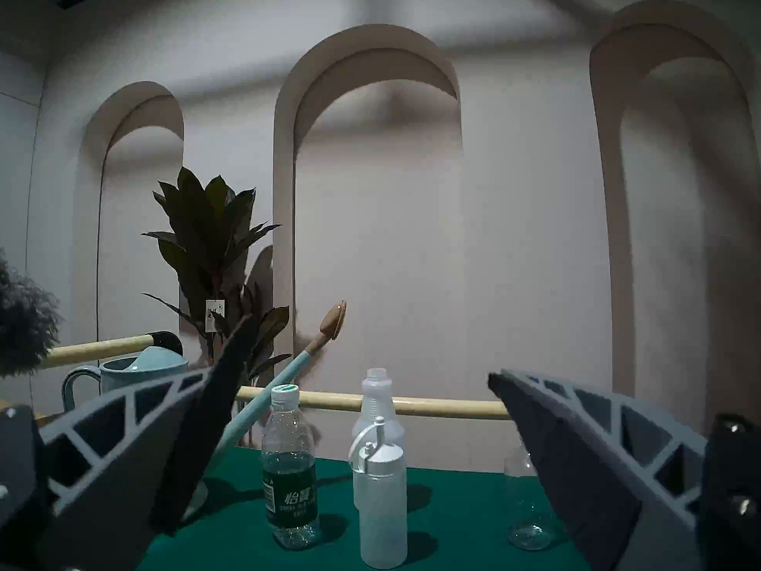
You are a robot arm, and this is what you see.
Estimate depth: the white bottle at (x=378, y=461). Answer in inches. 15 in
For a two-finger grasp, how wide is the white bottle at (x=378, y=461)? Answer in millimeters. 52 mm
